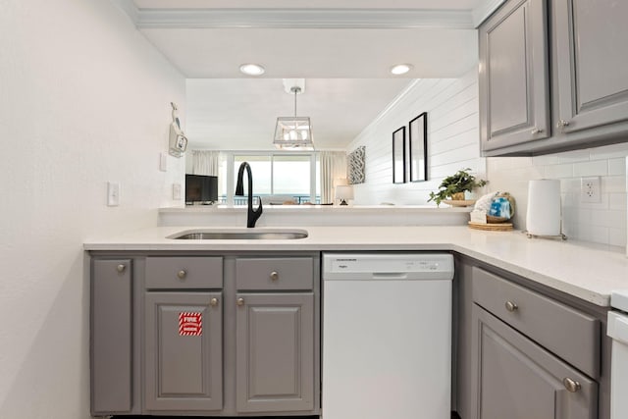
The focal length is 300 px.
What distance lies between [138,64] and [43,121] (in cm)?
77

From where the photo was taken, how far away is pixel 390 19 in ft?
5.36

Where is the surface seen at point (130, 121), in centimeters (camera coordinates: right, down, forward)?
(-98, -47, 162)

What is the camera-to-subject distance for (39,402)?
111 centimetres

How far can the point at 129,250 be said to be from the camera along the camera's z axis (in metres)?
1.31

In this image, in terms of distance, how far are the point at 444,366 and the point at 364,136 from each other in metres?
4.99

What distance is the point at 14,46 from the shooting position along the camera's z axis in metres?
0.98

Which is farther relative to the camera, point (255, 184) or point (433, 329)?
point (255, 184)

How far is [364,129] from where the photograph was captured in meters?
5.64

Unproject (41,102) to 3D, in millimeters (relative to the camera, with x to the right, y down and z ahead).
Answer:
(-972, -382, 1080)

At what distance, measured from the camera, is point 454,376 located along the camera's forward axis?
1.33m

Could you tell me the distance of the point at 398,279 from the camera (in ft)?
4.25

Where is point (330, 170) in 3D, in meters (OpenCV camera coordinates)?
(0.45, -1.09, 8.38)

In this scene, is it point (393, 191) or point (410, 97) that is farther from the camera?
point (393, 191)

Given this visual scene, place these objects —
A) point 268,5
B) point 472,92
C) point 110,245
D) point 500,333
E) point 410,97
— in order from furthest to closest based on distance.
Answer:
point 410,97 > point 472,92 > point 268,5 > point 110,245 > point 500,333

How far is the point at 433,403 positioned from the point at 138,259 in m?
1.42

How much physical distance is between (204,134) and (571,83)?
6313 millimetres

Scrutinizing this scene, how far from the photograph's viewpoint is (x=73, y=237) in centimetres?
124

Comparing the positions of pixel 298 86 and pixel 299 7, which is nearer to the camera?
pixel 299 7

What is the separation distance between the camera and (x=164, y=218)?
1979 mm

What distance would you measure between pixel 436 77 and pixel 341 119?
288cm

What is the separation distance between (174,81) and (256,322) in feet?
5.75

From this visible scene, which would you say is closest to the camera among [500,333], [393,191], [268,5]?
[500,333]
